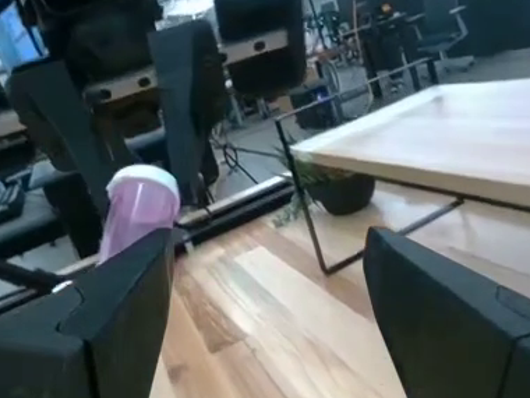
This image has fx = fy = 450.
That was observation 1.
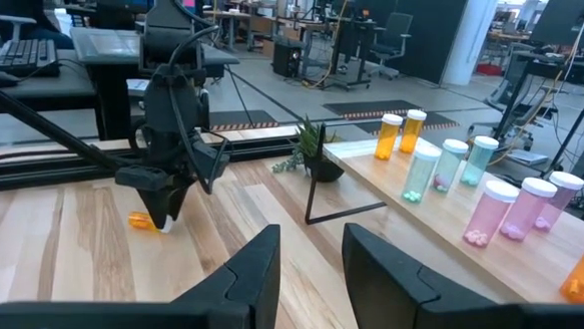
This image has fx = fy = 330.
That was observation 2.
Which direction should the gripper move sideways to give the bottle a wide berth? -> left
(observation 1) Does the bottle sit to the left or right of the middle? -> left
